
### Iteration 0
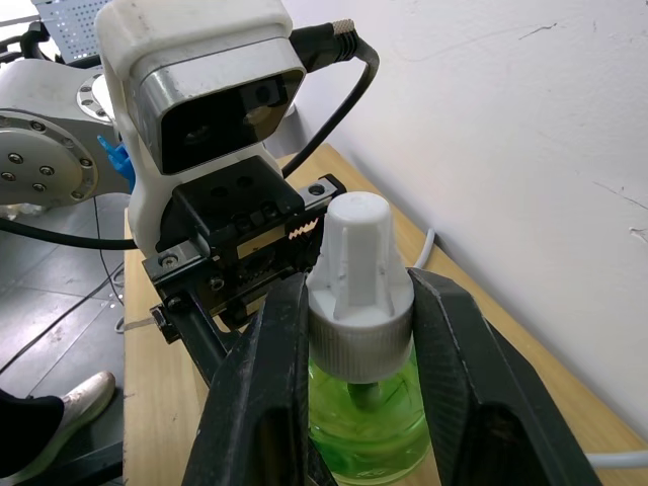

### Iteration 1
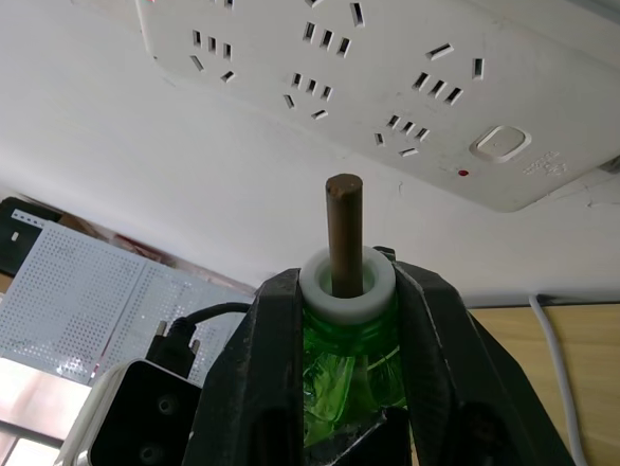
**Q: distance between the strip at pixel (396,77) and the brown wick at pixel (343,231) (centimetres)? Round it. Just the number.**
10

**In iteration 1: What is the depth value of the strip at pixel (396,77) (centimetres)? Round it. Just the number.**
16

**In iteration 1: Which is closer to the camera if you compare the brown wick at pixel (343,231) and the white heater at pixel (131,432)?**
brown wick

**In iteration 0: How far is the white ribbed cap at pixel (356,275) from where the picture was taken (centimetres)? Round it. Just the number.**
8

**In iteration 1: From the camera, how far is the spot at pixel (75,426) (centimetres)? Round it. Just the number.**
15

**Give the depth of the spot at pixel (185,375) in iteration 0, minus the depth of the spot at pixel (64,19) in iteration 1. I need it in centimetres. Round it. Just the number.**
5

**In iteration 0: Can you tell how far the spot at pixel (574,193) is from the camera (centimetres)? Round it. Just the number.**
23

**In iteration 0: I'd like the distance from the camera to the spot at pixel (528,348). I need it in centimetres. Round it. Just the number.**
29

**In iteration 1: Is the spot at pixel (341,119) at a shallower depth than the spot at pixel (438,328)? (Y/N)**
N

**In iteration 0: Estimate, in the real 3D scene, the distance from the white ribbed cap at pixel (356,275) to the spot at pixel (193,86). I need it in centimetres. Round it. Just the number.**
6

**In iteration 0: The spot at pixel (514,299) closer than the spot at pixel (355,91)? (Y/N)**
N

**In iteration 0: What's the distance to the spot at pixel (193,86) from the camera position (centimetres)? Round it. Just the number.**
9

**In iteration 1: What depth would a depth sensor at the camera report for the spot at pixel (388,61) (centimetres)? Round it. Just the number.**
15

